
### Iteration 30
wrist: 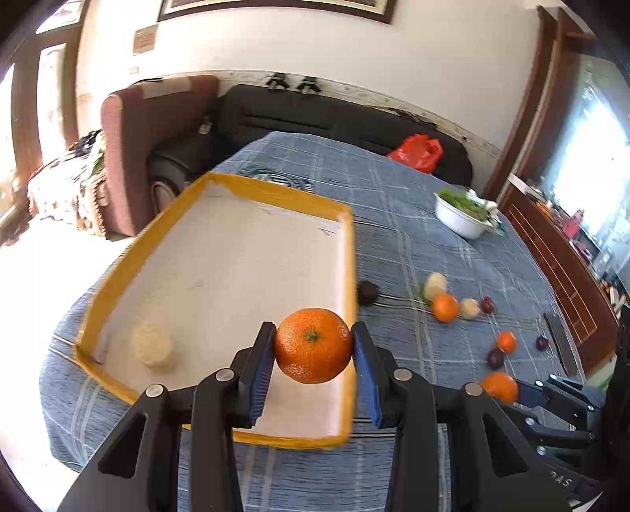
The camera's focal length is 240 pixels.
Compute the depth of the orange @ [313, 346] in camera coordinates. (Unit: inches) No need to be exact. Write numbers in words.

four inches

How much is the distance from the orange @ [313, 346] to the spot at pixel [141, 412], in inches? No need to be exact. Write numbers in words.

three inches

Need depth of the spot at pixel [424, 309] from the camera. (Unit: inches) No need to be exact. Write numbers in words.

twelve inches


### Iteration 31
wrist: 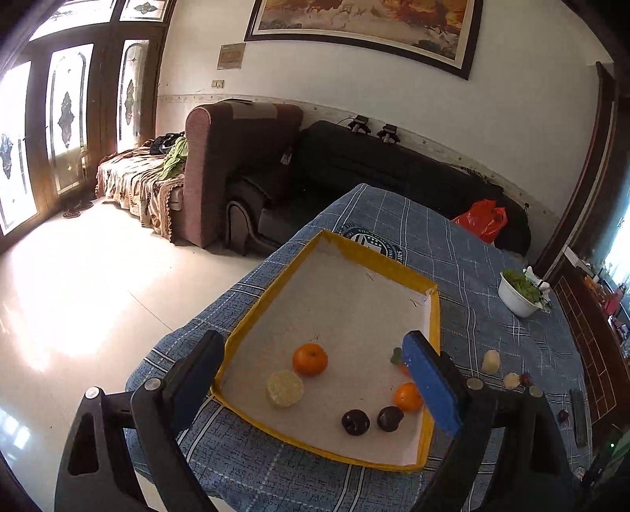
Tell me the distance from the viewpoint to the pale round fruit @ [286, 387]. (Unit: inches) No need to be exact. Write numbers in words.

eight inches

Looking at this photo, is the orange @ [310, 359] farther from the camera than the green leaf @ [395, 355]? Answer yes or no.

no

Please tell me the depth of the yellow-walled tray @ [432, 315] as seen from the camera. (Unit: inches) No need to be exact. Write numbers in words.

fourteen inches


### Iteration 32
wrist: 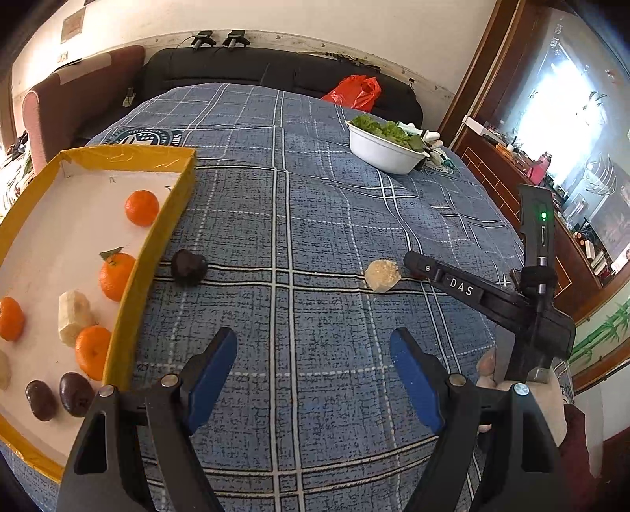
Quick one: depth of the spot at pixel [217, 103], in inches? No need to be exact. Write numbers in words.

seventeen inches

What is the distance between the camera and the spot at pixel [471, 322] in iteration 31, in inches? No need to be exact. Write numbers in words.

fifteen inches

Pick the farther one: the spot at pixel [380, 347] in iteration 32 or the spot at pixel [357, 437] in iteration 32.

the spot at pixel [380, 347] in iteration 32

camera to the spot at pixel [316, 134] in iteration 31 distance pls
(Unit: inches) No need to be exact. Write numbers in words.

sixty-one inches

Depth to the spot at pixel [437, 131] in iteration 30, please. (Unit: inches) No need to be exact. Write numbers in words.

fifty-four inches

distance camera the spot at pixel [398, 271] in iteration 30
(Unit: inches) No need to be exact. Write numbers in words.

thirteen inches

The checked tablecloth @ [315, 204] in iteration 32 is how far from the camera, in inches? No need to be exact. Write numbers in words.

ten inches

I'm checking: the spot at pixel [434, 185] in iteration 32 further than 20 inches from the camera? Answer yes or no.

no

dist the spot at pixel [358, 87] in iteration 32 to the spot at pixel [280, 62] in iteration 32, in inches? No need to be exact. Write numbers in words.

twenty-two inches

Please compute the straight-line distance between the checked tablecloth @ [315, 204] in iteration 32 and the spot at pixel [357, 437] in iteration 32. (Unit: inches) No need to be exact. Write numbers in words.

nine inches

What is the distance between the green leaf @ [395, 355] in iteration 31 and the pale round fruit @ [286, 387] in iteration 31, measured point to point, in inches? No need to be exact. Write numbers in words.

six inches

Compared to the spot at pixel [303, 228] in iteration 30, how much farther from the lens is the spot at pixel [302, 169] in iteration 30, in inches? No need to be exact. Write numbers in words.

seven inches

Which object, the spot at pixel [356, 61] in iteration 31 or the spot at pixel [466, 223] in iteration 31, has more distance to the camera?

the spot at pixel [356, 61] in iteration 31

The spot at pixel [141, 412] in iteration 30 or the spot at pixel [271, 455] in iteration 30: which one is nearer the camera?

the spot at pixel [141, 412] in iteration 30

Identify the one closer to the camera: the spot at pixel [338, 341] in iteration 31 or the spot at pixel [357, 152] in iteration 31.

the spot at pixel [338, 341] in iteration 31

